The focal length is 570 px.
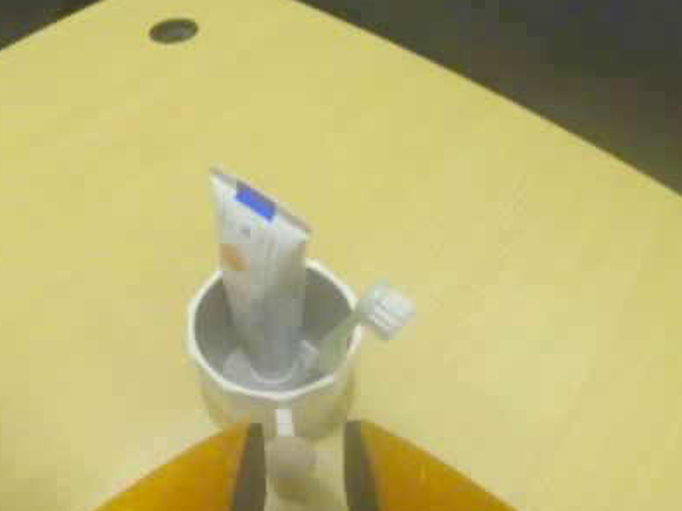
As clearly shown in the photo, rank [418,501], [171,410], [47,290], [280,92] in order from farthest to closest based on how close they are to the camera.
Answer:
[280,92]
[47,290]
[171,410]
[418,501]

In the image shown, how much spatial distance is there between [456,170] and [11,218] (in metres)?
0.36

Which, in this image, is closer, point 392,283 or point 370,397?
point 370,397

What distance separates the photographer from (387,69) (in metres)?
0.52

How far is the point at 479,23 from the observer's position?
20.19 inches

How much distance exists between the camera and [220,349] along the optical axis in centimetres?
26.8

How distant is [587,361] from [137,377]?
29.6cm

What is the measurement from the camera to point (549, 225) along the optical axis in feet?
1.38

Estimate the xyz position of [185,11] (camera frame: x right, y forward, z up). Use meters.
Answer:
(-0.178, 0.560, 0.316)

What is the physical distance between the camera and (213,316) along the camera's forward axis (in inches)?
10.05

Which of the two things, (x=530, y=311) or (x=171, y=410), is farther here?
(x=530, y=311)

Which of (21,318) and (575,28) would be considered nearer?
(21,318)

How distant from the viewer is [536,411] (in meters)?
0.33

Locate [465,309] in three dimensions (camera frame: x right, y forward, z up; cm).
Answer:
(8.5, 37.0, -4.3)

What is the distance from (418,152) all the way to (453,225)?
0.282 feet

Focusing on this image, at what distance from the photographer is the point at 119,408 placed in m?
0.31

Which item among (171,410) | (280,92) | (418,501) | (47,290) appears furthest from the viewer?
(280,92)

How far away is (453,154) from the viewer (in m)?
0.46

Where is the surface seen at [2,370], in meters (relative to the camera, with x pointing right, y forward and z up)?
(-0.216, 0.305, -0.092)

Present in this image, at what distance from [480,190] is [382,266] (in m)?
0.12

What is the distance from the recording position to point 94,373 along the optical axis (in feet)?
1.04

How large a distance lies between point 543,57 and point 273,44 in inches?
10.94

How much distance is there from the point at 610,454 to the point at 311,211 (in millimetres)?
289
